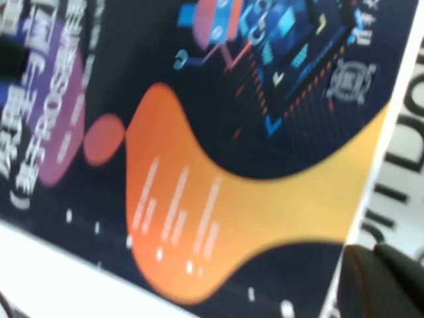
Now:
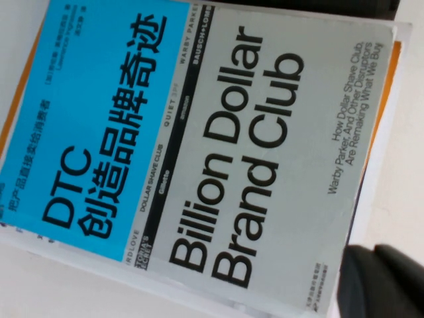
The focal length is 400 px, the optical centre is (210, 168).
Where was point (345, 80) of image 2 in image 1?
out of view
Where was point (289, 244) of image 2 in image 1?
out of view
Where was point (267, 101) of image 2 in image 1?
out of view
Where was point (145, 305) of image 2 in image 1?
out of view
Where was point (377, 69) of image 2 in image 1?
out of view
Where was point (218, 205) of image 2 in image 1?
hidden
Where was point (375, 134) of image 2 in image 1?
out of view
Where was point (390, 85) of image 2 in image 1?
out of view
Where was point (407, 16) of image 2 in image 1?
out of view
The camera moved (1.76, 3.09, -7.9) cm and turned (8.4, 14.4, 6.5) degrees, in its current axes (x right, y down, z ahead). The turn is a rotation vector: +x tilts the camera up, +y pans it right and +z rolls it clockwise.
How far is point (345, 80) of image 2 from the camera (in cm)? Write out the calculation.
Match in image 1: out of view, so can't triangulate
Depth ≈ 23.1 cm
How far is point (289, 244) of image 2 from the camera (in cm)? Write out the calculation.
Match in image 1: out of view, so can't triangulate
Depth ≈ 22.8 cm
